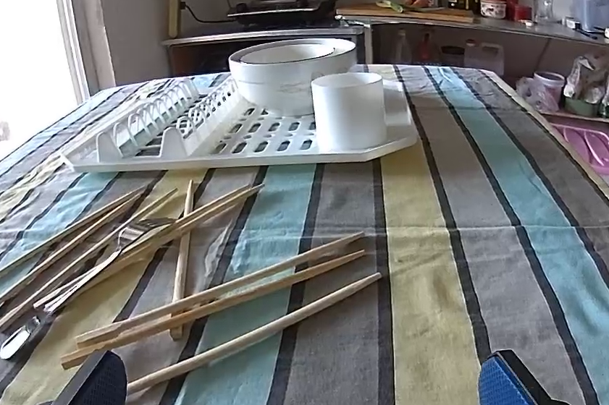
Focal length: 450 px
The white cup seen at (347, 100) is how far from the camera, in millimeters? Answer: 378
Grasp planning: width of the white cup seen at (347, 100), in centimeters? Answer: 6.3
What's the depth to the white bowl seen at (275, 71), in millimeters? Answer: 458
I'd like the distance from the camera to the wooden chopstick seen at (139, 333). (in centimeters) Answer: 23.1
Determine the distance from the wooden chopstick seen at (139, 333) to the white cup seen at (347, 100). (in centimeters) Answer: 26.1
